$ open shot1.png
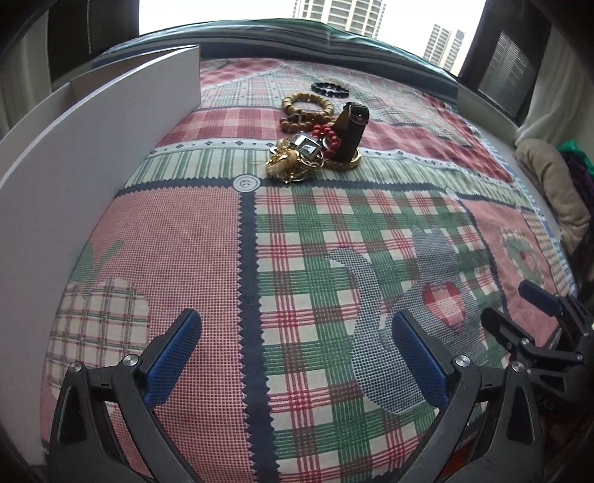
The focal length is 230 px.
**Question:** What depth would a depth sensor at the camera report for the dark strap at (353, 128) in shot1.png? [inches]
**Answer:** 7.4 inches.

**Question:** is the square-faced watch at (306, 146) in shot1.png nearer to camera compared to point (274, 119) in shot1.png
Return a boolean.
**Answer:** True

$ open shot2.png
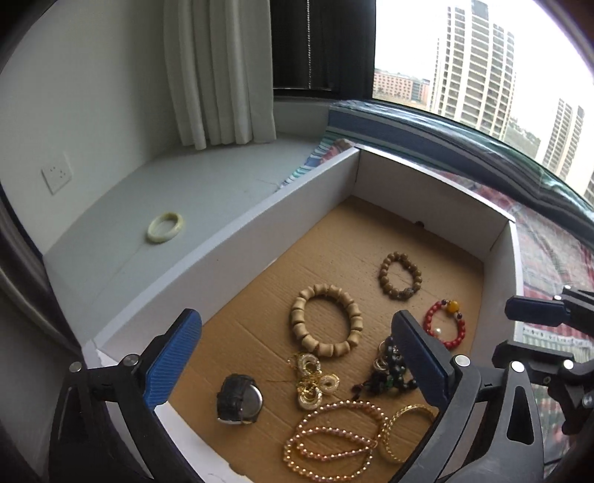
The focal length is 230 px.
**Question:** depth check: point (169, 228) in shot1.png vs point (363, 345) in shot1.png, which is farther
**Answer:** Point (169, 228) in shot1.png.

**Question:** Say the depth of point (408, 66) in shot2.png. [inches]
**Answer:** 19.4 inches.

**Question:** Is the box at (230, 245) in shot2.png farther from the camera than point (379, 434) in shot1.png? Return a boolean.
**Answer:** True

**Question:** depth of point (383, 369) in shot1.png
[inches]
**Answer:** 4.5 inches.

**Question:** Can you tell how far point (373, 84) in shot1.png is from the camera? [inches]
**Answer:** 18.7 inches.

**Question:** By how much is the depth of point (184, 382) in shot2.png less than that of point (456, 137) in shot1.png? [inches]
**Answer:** 7.0 inches.

